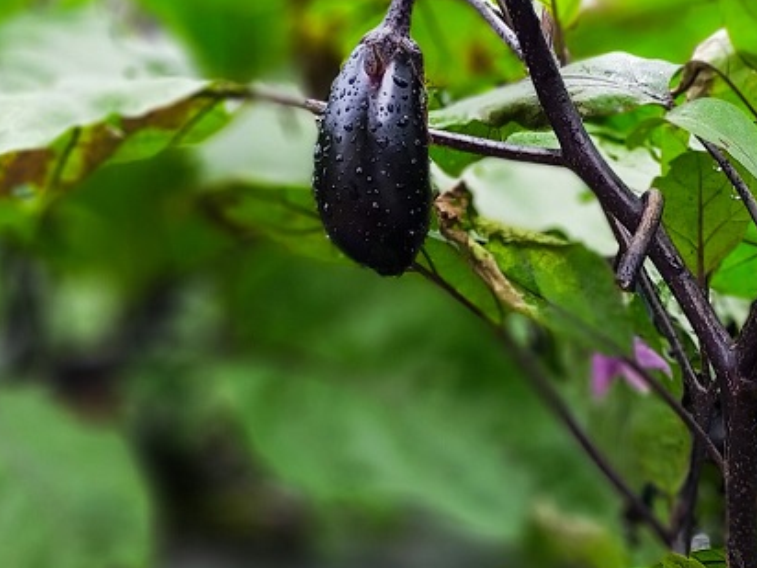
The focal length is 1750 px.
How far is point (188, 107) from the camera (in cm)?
63.8
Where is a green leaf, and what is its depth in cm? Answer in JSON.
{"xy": [46, 124], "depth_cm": 60.1}
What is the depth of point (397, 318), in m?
1.061
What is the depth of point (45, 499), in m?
0.957
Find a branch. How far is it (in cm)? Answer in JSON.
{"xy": [553, 81], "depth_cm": 50.0}
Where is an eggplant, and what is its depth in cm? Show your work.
Pixel: (375, 155)
Endpoints: (373, 271), (381, 26)
Apparent span = sqrt((381 - 373)^2 + (271 - 26)^2) = 245 px
True span: about 6.9 cm
Distance = focal length * true span / apparent span = 1750 * 6.9 / 245 = 49.3 cm
